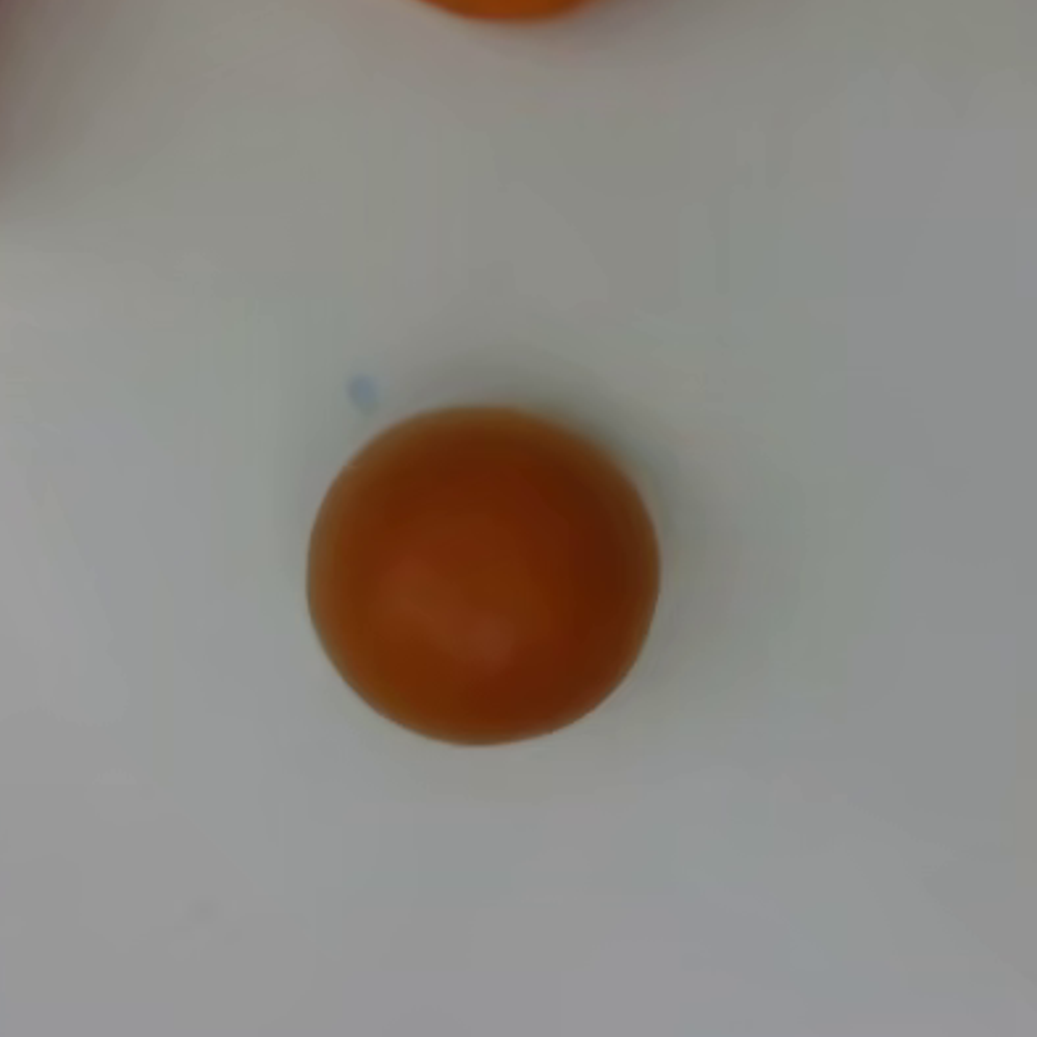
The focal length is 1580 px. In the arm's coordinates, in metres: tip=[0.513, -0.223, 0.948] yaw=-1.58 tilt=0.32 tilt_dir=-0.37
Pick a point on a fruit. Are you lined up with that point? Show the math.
Fruit: pixel (480, 572)
Spot straight below the gripper: (428, 522)
Gap right in the image ~ 0.009 m
Gap up in the image ~ -0.009 m
Image right, in the arm's axes = (cos(yaw), sin(yaw)) = (cos(-1.58), sin(-1.58)) = (-0.009, -1.000)
Image up, in the arm's axes = (-sin(yaw), cos(yaw)) = (1.000, -0.009)
Move = gap right * image right + gap up * image up = 0.009 * (-0.009, -1.000) + (-0.009) * (1.000, -0.009) = (-0.009, -0.009) m
Target = tip + move = (0.513, -0.223) + (-0.009, -0.009) = (0.504, -0.232) m
Length of the move = sqrt((-0.009)**2 + (-0.009)**2) = 0.013 m
Lined up (within 0.02 m)? 0.013 < 0.02, so yes
